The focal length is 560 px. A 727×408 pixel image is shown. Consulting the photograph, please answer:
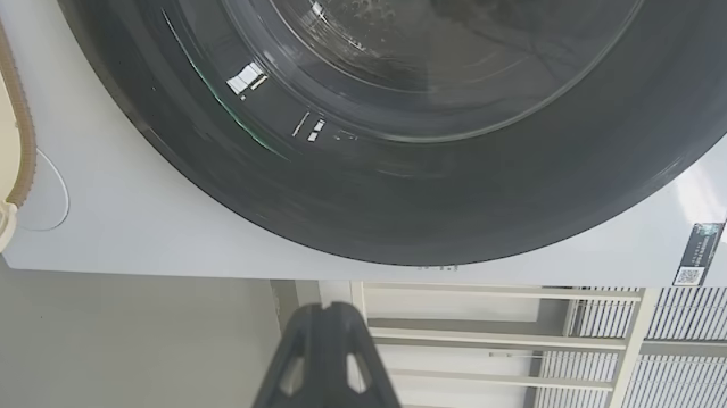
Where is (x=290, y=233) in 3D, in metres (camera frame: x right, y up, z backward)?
(-0.056, -0.024, -0.425)

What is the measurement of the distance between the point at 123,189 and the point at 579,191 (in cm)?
36.6

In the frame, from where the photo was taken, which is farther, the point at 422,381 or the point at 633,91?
the point at 422,381

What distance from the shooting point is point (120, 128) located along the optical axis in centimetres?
43.7

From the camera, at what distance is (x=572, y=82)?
0.375 metres

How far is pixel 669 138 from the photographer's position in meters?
0.356

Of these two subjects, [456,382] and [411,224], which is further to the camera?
[456,382]

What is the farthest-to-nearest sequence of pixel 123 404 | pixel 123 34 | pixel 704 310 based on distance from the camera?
1. pixel 704 310
2. pixel 123 404
3. pixel 123 34

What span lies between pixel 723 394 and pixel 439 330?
0.900 m

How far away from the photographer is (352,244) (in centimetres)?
42.2

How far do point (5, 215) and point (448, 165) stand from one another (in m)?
0.337

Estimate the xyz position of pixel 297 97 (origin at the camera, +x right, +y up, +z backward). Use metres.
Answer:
(-0.049, 0.079, -0.414)

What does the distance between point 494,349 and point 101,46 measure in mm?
1623

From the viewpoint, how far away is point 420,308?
67.25 inches

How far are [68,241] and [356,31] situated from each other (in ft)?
1.105

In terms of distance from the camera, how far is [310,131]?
40.6cm

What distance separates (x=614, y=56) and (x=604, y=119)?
0.041 m

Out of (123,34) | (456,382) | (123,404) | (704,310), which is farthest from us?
(456,382)

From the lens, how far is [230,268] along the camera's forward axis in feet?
1.663

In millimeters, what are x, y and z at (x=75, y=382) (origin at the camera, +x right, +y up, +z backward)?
(-362, -227, -670)

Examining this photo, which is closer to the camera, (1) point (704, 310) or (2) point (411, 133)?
(2) point (411, 133)

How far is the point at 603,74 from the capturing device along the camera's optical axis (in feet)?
1.191

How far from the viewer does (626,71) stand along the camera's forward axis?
1.174 ft
